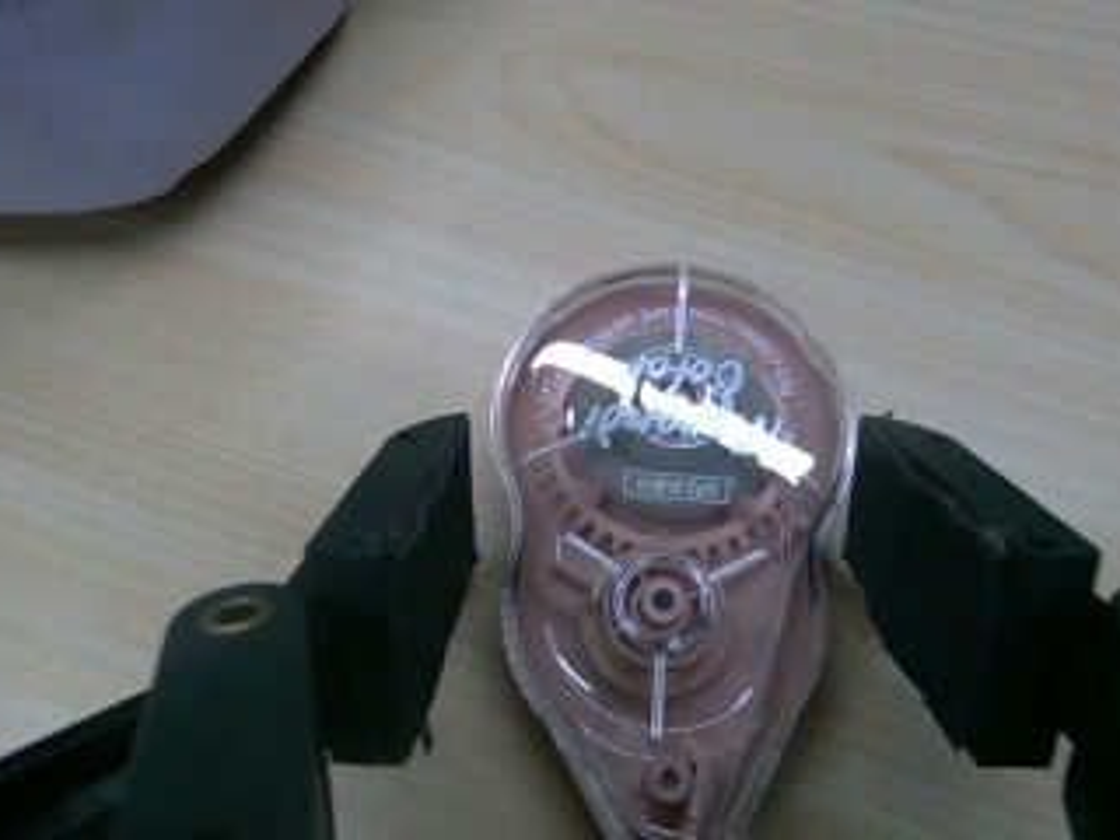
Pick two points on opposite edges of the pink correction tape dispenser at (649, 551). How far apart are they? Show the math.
Actual size ≈ 3.9 cm
Endpoints: (519, 551), (813, 551)
Size in the image = 813 - 519 = 294 px
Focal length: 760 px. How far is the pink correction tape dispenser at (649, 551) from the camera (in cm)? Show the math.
Distance = focal length · actual size / size in the image = 760 · 3.9 / 294 = 10.1 cm
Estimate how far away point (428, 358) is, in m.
0.13
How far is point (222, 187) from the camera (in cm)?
14.8
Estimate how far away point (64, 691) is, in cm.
10.3
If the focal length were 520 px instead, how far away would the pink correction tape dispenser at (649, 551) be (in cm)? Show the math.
Distance = focal length · actual size / size in the image = 520 · 3.9 / 294 = 6.9 cm
